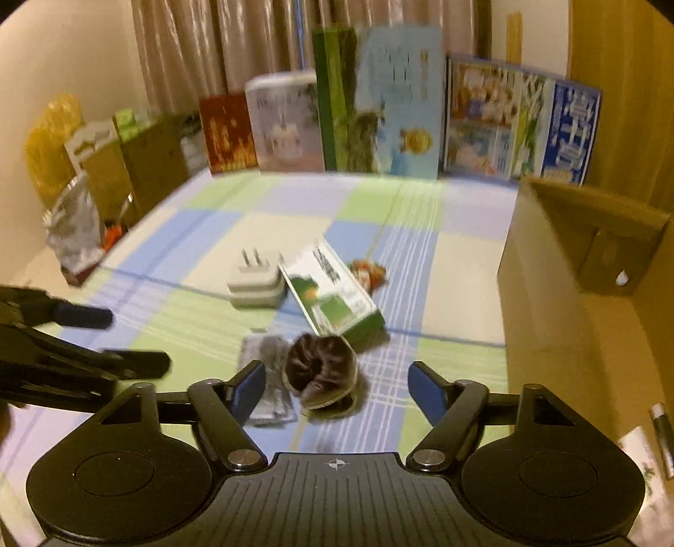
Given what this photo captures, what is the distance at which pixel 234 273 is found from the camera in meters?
0.318

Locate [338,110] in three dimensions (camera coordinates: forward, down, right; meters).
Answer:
(0.450, -0.292, 0.002)

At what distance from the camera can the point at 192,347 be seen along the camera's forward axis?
0.286 meters

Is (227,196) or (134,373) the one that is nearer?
(134,373)

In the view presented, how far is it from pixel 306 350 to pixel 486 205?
0.368m

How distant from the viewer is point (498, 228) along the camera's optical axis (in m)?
0.393

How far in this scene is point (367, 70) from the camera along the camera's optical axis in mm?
390

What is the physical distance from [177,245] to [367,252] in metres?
0.276

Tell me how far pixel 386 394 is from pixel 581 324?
0.158 meters

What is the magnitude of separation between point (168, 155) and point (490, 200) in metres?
1.237

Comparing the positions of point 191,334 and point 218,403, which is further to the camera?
point 191,334

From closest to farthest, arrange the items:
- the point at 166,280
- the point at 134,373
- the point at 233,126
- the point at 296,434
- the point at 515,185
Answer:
1. the point at 134,373
2. the point at 296,434
3. the point at 166,280
4. the point at 515,185
5. the point at 233,126

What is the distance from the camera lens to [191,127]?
3.953 ft

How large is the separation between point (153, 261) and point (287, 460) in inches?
17.01

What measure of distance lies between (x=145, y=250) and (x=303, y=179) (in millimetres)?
294

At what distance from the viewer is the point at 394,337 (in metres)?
0.280

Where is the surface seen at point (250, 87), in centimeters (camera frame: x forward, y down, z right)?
(44.6, -35.1, -14.8)

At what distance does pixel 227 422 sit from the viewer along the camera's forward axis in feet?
0.227

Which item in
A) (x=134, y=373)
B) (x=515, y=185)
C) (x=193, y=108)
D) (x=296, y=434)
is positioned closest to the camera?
(x=134, y=373)

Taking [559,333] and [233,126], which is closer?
[559,333]

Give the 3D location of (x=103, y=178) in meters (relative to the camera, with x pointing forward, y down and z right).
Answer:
(0.885, -0.423, -0.873)

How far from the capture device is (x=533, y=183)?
23.3 centimetres

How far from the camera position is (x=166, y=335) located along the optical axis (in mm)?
298
